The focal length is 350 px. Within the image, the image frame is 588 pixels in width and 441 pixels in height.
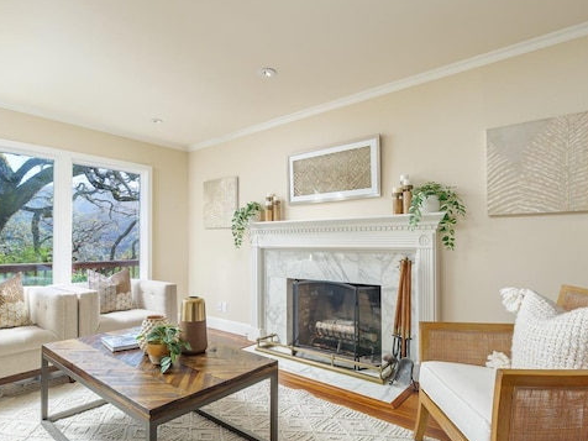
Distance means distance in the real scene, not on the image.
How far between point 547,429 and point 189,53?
9.32ft

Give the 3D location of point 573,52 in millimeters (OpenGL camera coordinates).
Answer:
(1805, 1084, -2444)

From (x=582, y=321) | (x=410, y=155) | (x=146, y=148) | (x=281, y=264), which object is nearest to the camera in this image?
(x=582, y=321)

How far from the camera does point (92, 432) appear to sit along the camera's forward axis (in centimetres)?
188

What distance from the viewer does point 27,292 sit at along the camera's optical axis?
2.89m

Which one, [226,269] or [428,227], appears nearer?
[428,227]

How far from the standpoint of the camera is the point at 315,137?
11.9 ft

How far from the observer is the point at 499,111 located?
2656 mm

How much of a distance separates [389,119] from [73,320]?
317cm

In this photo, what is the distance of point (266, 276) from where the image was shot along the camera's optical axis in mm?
3859

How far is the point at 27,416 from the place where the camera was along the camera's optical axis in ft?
6.65

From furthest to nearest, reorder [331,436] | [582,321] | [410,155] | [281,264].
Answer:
[281,264]
[410,155]
[331,436]
[582,321]

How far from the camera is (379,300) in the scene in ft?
10.3

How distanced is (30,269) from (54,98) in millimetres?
1734

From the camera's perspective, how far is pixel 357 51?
2583 millimetres

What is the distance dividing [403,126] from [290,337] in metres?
2.32

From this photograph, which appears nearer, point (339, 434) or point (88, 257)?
point (339, 434)

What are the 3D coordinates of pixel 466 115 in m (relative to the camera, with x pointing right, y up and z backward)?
(1.30, 0.79, -2.79)

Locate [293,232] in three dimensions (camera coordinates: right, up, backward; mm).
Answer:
(-18, -132, -3586)

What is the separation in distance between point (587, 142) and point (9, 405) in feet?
13.6

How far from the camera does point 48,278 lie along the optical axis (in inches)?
138

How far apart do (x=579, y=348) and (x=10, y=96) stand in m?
4.42

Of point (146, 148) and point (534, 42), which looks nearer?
point (534, 42)
